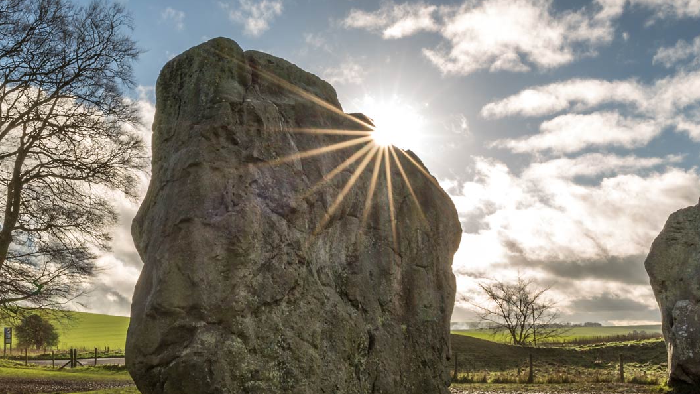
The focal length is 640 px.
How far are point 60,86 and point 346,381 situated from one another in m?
21.5

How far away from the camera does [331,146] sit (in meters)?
12.2

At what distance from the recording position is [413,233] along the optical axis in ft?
42.3

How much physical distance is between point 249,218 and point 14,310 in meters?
22.0

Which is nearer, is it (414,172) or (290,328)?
(290,328)

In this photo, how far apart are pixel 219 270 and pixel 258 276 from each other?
718 mm

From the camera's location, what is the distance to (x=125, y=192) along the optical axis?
28.2 metres

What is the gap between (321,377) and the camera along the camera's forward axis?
10189 mm

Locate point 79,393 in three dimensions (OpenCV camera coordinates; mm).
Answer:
(-8562, 6226, 19432)

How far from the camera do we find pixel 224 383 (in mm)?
8649

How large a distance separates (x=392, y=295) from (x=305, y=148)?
3154 millimetres

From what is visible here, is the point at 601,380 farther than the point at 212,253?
Yes

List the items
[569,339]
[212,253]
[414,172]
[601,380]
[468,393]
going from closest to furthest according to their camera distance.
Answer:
1. [212,253]
2. [414,172]
3. [468,393]
4. [601,380]
5. [569,339]

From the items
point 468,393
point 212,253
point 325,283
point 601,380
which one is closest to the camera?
point 212,253

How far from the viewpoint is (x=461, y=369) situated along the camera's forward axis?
3553 centimetres

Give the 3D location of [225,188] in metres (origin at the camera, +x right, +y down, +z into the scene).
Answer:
(-1.93, -0.13, 9.63)

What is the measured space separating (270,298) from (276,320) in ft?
1.16

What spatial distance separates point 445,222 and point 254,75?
16.8 feet

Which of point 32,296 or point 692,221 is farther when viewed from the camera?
point 32,296

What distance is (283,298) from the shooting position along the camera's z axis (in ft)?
32.4

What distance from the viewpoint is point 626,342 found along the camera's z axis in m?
55.7

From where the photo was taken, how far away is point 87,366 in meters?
37.8

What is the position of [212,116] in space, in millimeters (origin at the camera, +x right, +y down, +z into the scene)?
(-2226, -1290, 10101)
